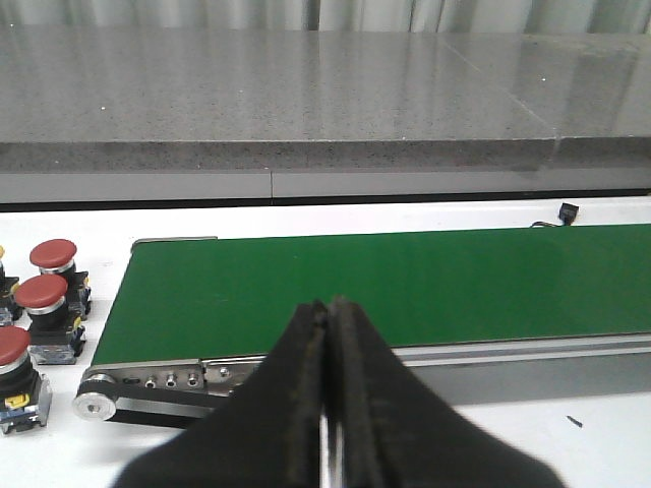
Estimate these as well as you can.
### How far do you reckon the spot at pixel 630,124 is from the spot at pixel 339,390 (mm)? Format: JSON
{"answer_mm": 759}

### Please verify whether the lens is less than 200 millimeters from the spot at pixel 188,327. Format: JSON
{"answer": false}

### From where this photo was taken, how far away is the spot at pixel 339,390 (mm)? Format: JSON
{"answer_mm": 95}

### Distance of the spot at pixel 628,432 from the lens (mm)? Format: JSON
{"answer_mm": 391}

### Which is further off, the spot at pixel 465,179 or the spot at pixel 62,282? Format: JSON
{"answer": "spot at pixel 465,179"}

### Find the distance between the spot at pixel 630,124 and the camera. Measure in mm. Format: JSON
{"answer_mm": 703}

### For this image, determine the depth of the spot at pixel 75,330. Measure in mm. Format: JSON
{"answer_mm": 430}

